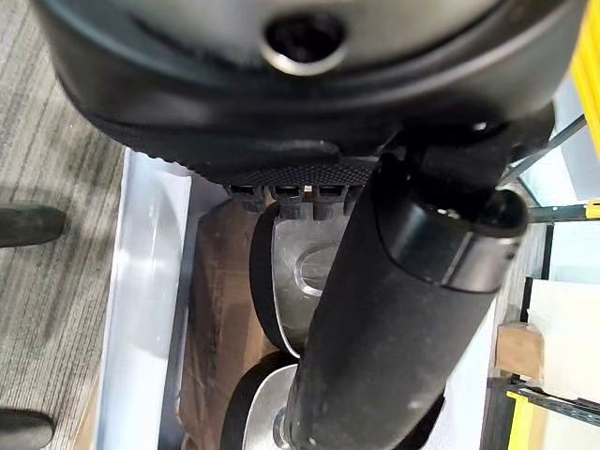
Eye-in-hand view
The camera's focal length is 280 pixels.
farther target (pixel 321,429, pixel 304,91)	pixel 321,429
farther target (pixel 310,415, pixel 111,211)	pixel 111,211
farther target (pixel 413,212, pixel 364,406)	pixel 364,406
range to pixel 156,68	5 cm
